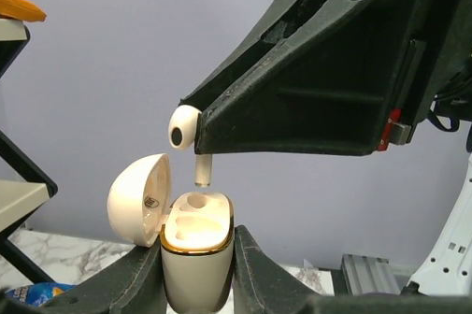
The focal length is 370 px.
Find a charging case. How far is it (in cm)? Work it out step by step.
Position in the image: (193, 228)
Endpoints: (132, 163), (228, 291)
Size in the image = sqrt((228 - 132)^2 + (291 - 163)^2) = 160 px
True size ≈ 5.0 cm
Depth = focal length * true size / size in the image = 370 * 5.0 / 160 = 11.6 cm
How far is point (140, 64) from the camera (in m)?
0.690
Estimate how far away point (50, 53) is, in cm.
71.0
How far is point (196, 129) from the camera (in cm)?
13.6
